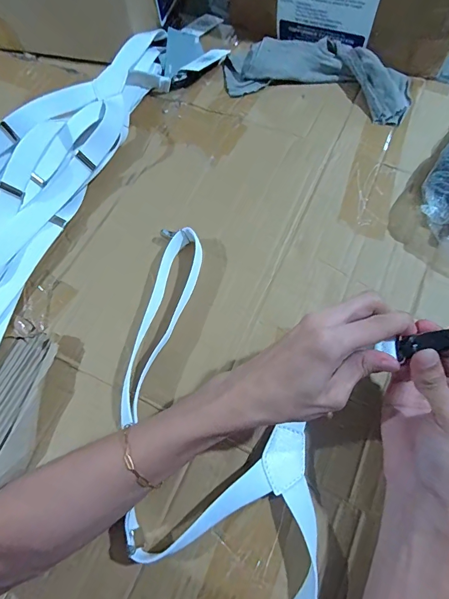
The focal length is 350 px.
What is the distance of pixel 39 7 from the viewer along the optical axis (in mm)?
503

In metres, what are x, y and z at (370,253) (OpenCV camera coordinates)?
(0.162, -0.051, 0.393)

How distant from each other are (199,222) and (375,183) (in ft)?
0.71

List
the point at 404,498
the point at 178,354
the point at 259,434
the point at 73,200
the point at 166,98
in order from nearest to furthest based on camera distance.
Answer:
the point at 404,498 < the point at 259,434 < the point at 178,354 < the point at 73,200 < the point at 166,98

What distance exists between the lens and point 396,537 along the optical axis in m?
0.25

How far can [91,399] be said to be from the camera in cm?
35.3

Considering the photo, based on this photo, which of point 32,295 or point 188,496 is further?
point 32,295

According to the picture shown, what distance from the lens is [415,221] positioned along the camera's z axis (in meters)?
0.40

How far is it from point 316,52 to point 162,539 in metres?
0.62

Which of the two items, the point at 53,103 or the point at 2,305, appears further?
the point at 53,103

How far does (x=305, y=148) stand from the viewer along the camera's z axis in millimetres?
452

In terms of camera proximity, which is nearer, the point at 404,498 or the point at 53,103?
the point at 404,498

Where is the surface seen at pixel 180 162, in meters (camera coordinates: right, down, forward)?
(-0.056, -0.175, 0.454)

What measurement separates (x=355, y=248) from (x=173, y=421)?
0.887ft

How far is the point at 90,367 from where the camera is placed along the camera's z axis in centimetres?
36.5

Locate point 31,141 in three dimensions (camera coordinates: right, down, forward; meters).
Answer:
(-0.221, -0.181, 0.406)

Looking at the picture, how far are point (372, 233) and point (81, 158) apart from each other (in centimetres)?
34.8

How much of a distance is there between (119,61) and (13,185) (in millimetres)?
221

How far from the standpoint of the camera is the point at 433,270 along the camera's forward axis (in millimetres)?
382

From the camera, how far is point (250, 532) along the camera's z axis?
0.30 meters

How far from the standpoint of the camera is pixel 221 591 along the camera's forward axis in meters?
0.29

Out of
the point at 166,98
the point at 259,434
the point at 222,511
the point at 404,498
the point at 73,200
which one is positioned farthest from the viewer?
the point at 166,98

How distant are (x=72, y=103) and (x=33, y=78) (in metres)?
0.18
